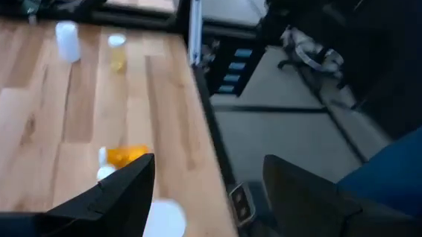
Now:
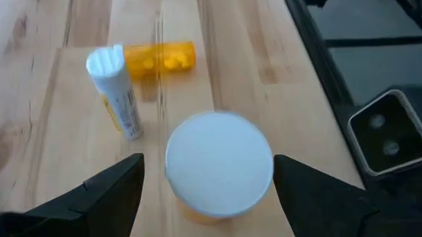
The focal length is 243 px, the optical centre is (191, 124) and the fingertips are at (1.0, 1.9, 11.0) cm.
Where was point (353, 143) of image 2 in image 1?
[232, 207]
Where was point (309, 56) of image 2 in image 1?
[215, 151]
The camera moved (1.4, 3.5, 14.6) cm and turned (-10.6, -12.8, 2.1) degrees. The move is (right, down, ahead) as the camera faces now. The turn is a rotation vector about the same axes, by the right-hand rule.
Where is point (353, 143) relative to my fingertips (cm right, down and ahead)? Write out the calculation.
Same point in image 1: (232, 207)
Lens distortion: small
With the camera's turn undone = (232, 207) rotated by (10.6, 12.8, -2.1) degrees = (290, 160)
Disparity in x = 290 − 353 = -63 px
Pixels from centre = 290 − 191 = 99 px
Depth = (focal length × move right − pixels from centre × move ahead) ÷ disparity = (243 × 1.4 − 99 × 14.6) ÷ (-63) = (340.2 − 1445.4) ÷ (-63) = -1105.2 ÷ (-63) = 17.5 cm
Right of the camera ≈ 11.8 cm
Down from the camera ≈ 1.4 cm
Offset = (right, down, depth) − fingertips = (11.8, 1.4, 17.5) − (1.0, 1.9, 11.0) = (10.8, -0.5, 6.5) cm
Between the fingers? no
